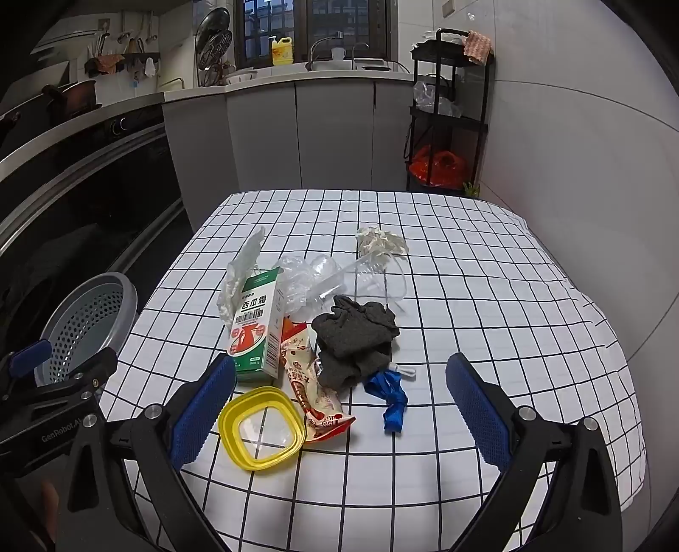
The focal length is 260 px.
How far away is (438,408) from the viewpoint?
0.702 ft

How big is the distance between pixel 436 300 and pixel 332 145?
1066mm

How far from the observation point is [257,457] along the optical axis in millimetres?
181

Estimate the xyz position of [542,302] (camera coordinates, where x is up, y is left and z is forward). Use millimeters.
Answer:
(-20, -301, 304)

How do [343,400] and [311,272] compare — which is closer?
[343,400]

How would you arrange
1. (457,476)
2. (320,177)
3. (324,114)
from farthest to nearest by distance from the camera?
(320,177) → (324,114) → (457,476)

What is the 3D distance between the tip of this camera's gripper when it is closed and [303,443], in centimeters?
11.6

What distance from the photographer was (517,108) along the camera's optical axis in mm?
482

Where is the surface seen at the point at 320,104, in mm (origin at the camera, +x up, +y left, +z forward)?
(840, 93, 968)

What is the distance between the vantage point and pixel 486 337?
10.67 inches

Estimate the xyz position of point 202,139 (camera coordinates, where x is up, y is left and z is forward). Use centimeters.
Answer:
(62.0, 57.2, 83.2)

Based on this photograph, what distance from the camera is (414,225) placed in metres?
0.46

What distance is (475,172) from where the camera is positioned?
0.80 meters

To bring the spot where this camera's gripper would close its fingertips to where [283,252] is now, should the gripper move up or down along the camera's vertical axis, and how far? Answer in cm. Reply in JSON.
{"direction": "up", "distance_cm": 9.5}

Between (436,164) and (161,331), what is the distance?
3.036 feet

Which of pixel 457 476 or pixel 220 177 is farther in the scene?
pixel 220 177

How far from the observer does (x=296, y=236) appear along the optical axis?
1.424 feet

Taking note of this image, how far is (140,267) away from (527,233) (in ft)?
3.40

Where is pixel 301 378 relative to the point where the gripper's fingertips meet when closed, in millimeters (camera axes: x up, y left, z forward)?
(-38, 34, 79)

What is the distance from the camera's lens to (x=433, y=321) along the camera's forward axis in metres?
0.29

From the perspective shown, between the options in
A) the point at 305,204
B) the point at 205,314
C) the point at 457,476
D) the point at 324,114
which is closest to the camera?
the point at 457,476

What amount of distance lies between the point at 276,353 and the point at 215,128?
3.791ft

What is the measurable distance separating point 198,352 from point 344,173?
45.41 inches

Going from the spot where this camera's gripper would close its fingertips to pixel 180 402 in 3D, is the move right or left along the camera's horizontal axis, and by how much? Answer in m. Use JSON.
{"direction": "left", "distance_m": 0.052}

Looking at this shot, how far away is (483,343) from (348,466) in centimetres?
19.8

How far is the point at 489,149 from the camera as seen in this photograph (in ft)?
2.30

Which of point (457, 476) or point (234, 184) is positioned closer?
point (457, 476)
